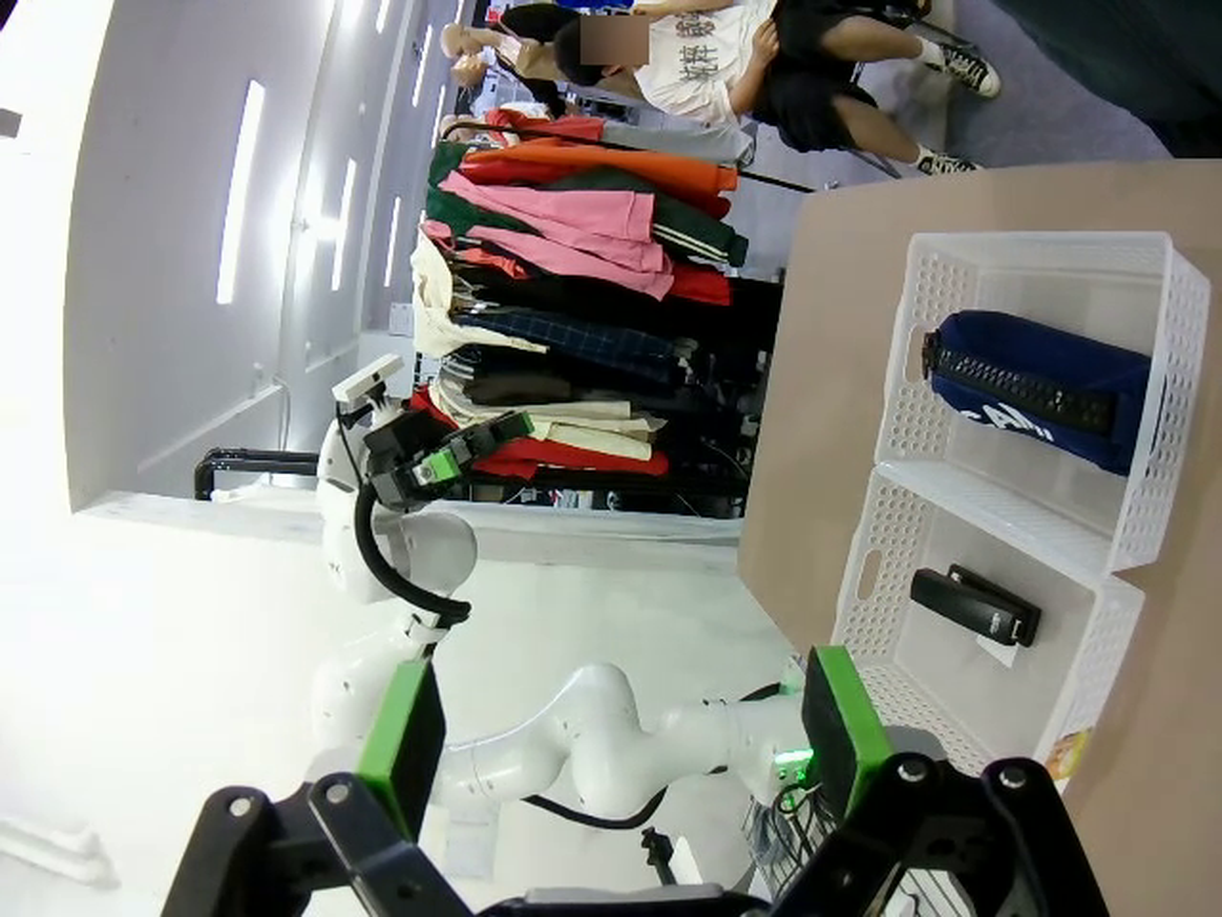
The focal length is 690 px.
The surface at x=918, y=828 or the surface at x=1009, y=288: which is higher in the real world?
It's the surface at x=918, y=828.

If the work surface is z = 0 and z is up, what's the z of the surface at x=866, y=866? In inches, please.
It's 14.9 inches up.

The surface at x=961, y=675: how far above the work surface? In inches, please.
It's 0.0 inches up.

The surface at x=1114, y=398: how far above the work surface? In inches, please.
Its height is 3.0 inches.

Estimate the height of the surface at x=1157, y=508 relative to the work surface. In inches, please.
Its height is 1.0 inches.

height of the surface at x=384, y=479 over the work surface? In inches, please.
Its height is 20.3 inches.

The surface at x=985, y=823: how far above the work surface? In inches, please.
Its height is 14.0 inches.

